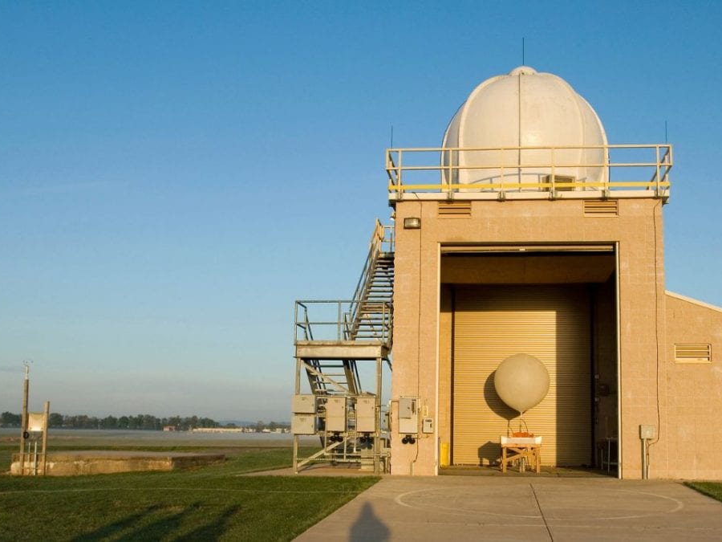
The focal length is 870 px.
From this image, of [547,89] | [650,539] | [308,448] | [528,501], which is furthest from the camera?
[308,448]

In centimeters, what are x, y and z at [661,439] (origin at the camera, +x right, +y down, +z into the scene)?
(745, 418, 2128)

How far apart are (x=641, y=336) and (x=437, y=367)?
17.1ft

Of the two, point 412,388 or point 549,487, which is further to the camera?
point 412,388

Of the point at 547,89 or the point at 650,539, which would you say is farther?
the point at 547,89

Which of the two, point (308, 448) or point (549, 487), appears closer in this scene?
point (549, 487)

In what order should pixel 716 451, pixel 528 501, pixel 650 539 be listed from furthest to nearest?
pixel 716 451
pixel 528 501
pixel 650 539

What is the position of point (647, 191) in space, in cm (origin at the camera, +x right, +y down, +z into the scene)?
(739, -205, 2213)

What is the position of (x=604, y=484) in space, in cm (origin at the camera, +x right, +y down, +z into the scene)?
(554, 486, 1957)

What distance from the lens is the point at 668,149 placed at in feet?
73.0

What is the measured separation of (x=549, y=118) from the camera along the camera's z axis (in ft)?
81.8

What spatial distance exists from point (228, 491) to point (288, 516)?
461 cm

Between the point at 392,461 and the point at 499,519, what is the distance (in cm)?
852

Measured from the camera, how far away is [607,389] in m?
26.3

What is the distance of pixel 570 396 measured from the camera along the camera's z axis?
1064 inches

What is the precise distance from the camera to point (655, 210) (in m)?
22.1

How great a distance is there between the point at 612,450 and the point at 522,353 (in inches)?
154

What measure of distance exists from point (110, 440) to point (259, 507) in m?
67.0

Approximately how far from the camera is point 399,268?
22900 mm

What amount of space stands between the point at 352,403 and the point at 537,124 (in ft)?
31.6

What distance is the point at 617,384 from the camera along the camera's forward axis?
22021mm

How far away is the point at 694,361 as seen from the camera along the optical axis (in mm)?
21609

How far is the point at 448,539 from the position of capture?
38.4ft
